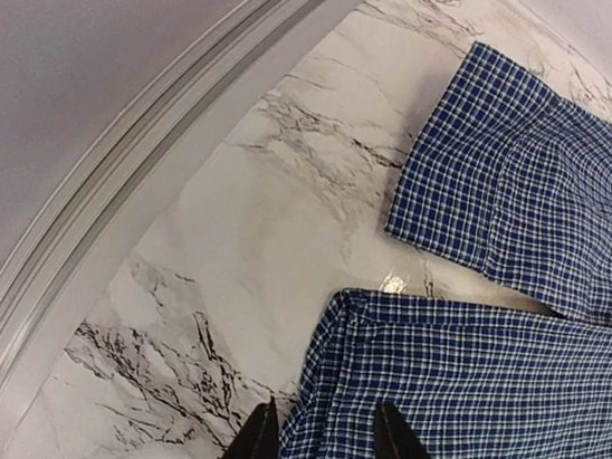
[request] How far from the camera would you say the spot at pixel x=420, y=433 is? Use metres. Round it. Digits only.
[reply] 0.15
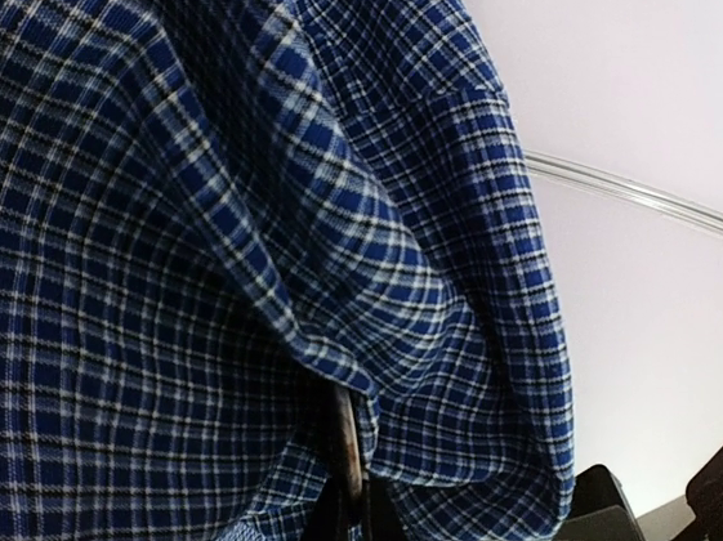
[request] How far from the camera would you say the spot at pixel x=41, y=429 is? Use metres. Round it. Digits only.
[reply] 0.06
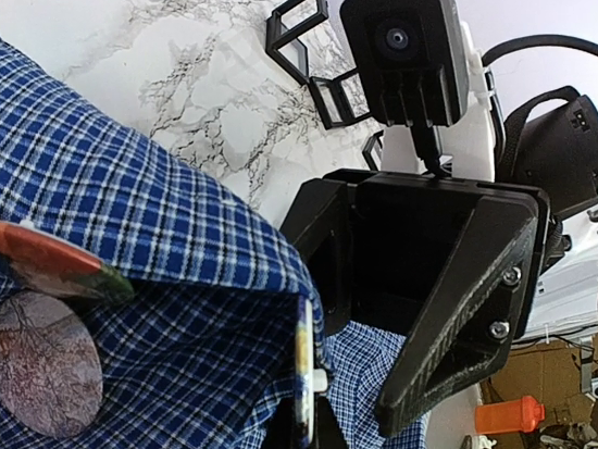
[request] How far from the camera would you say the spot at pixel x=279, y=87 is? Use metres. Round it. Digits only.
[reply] 0.37
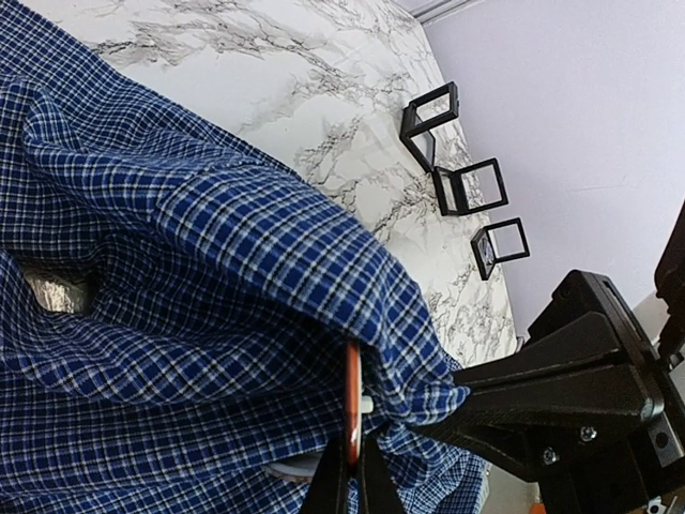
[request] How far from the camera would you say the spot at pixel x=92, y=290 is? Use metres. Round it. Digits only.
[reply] 0.14
